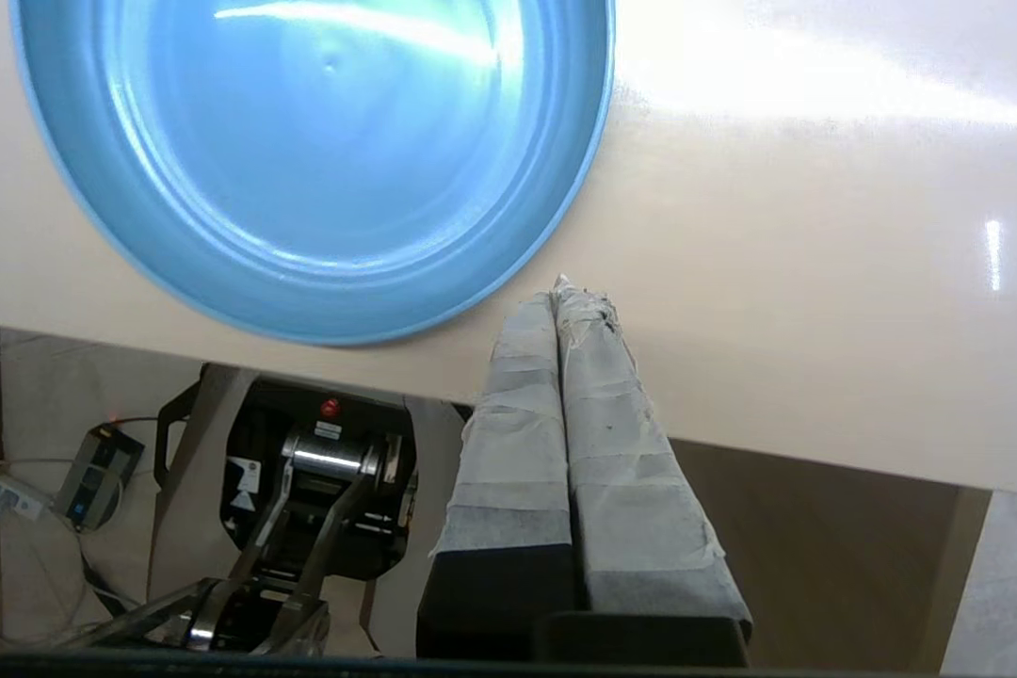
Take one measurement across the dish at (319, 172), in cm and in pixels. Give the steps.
Actual span ≈ 18.2 cm
Endpoints: (61, 172), (586, 172)
Apparent span = 586 - 61 = 525 px
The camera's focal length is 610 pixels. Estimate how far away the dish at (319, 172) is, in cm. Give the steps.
Depth = focal length · actual span / apparent span = 610 · 18.2 / 525 = 21.1 cm
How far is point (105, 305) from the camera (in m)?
0.25
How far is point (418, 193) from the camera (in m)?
0.23
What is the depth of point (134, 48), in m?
0.22
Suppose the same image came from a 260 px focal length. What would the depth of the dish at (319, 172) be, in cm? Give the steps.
Depth = focal length · actual span / apparent span = 260 · 18.2 / 525 = 9.0 cm
